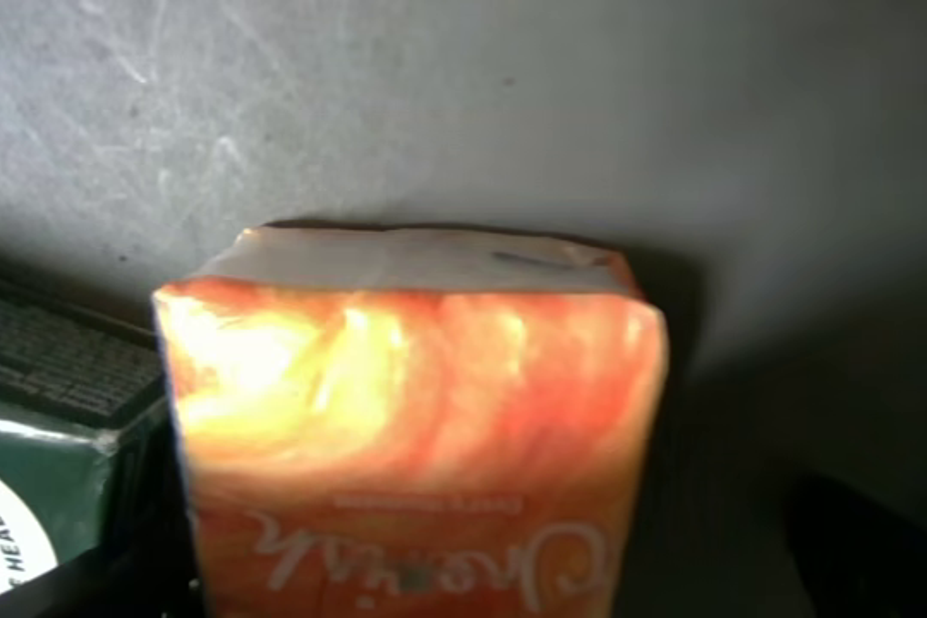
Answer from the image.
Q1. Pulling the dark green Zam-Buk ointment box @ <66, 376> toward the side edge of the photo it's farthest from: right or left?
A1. right

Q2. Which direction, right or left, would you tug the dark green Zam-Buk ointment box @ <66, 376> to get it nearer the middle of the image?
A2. right

